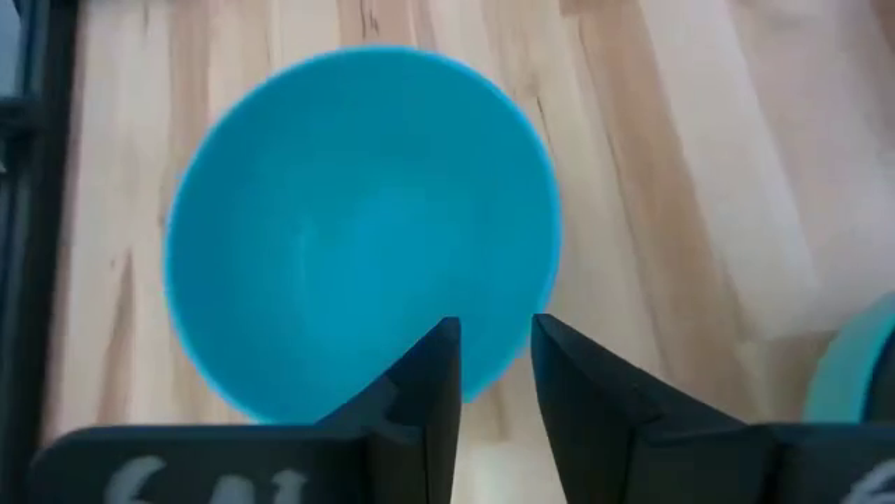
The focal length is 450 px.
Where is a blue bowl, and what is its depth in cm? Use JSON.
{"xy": [365, 221], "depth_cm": 23.1}
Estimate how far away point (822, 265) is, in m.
0.207
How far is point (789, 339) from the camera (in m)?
0.202
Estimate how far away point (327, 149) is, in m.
0.211
